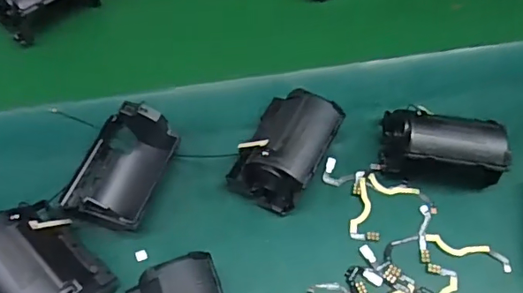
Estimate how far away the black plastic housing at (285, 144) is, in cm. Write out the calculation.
Edge pixels: (314, 93), (253, 199)
Real span ≈ 7.7 cm
Apparent span = √((314 - 253)² + (199 - 93)²) = 122 px
Focal length ≈ 510 px
Depth = focal length · real span / apparent span = 510 · 7.7 / 122 = 32.2 cm
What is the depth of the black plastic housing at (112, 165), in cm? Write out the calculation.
Edge pixels: (150, 107), (92, 221)
Real span ≈ 7.8 cm
Apparent span = √((150 - 92)² + (221 - 107)²) = 128 px
Depth = focal length · real span / apparent span = 510 · 7.8 / 128 = 31.1 cm
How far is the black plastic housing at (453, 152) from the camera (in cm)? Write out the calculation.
Edge pixels: (382, 139), (511, 156)
Real span ≈ 8.2 cm
Apparent span = √((511 - 382)² + (156 - 139)²) = 130 px
Depth = focal length · real span / apparent span = 510 · 8.2 / 130 = 32.2 cm
